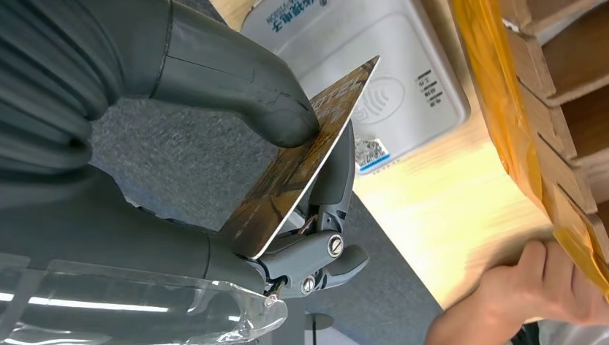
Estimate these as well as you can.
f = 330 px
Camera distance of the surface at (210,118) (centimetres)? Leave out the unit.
108.2
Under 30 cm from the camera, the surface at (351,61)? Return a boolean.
true
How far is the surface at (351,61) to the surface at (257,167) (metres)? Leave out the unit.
1.118
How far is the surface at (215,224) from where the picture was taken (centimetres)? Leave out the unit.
153.0
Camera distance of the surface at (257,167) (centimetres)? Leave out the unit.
126.4
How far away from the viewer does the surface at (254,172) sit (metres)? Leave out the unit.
1.281
